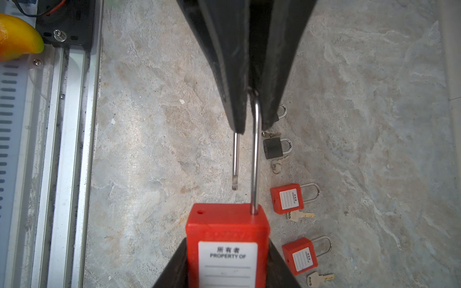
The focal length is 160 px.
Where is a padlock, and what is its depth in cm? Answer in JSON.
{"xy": [300, 256], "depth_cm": 26.1}
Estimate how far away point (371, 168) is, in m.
0.32
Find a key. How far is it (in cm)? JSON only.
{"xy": [293, 215], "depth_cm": 28.5}
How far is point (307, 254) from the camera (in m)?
0.26
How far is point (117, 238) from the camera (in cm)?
24.4
